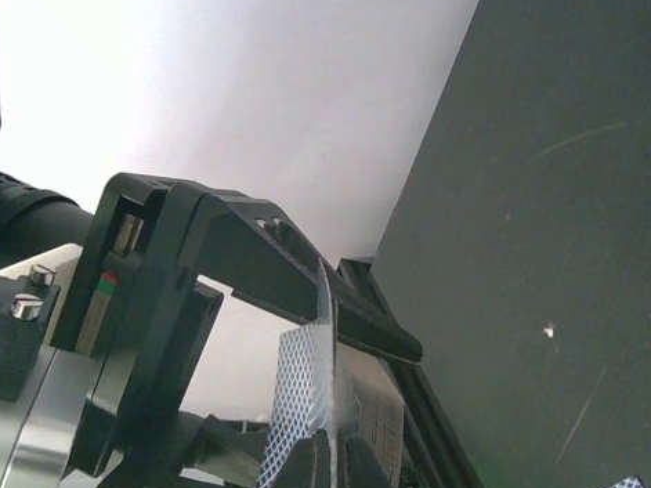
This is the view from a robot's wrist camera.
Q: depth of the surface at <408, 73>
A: Depth: 22.3 inches.
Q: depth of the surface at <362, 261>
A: Depth: 25.4 inches.
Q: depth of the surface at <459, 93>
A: Depth: 18.4 inches.
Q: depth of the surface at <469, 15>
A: Depth: 21.5 inches.
